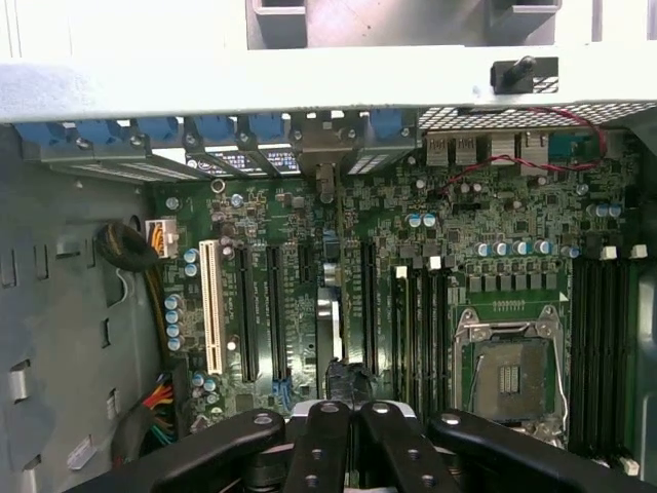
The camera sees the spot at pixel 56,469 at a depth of 16.7 cm.
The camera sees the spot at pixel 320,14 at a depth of 26.7 cm.
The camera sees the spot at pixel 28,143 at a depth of 15.2 cm.
